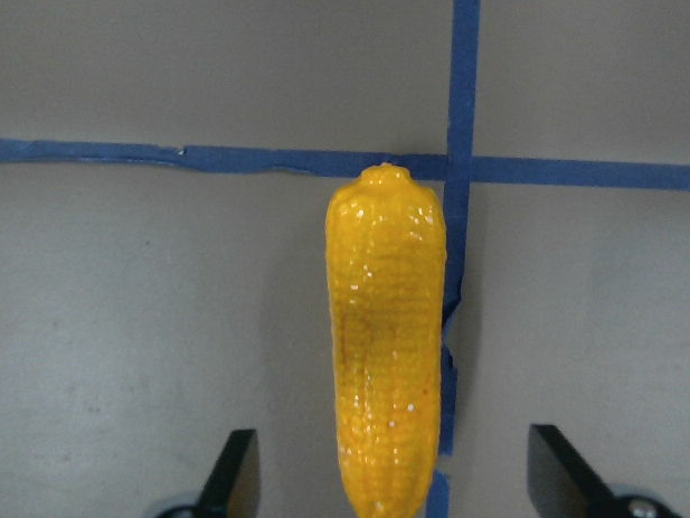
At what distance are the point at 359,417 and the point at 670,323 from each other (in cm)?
13.6

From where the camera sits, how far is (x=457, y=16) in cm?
18.9

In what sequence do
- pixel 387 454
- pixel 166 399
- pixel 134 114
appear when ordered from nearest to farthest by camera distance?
pixel 387 454 → pixel 134 114 → pixel 166 399

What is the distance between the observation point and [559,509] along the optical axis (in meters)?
0.109

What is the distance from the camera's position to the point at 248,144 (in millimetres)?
199

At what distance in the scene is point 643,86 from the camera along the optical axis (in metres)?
0.193

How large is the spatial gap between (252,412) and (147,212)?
92 mm

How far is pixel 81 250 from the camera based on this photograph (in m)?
0.207

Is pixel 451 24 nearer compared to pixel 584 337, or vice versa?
pixel 451 24

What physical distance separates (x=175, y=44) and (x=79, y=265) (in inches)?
3.71

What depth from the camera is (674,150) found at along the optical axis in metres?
0.198

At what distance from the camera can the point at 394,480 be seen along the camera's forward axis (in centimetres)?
18.0

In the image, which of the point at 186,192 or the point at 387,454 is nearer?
the point at 387,454

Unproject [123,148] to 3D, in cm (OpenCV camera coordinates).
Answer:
(-8.5, -4.3, 20.0)

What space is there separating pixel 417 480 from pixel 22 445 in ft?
0.546

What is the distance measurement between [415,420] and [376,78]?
124 millimetres

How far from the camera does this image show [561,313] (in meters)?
0.209

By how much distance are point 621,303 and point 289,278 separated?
13.6cm

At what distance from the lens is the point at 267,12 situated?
0.190m

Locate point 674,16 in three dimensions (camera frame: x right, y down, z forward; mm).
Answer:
(123, -91, 188)

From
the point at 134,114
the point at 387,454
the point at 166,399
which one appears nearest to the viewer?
the point at 387,454

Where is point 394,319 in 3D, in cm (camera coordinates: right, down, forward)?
(1.6, 2.0, 16.8)

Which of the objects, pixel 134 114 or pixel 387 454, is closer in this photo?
pixel 387 454
